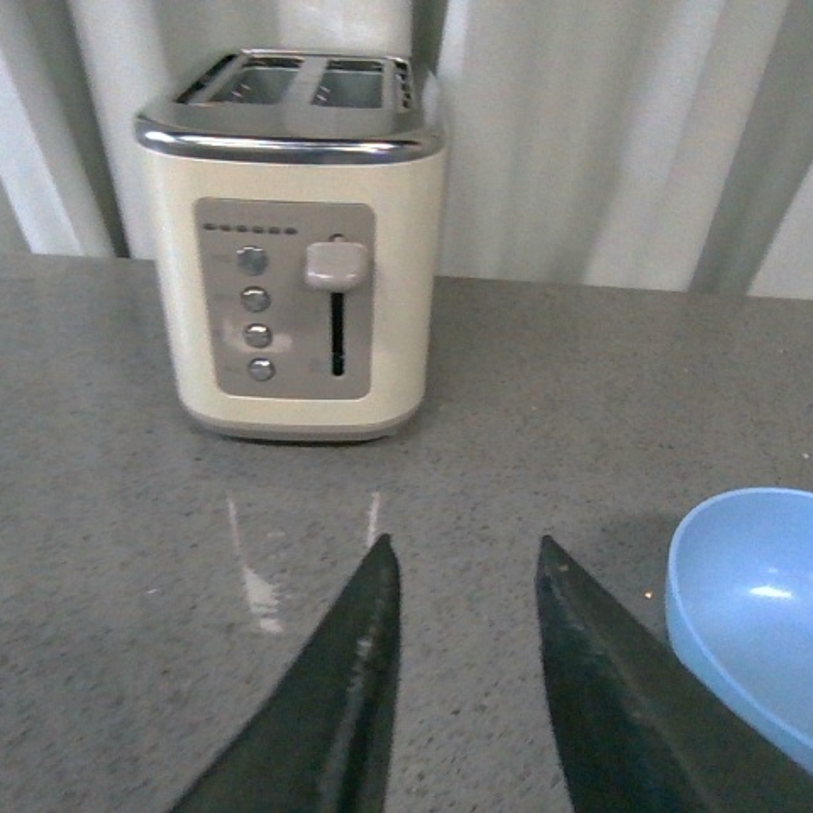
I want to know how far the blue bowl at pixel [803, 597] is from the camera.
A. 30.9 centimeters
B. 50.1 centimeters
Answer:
A.
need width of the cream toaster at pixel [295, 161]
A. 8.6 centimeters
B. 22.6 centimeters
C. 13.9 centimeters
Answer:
C.
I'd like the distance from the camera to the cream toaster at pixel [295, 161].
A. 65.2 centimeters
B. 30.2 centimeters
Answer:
B.
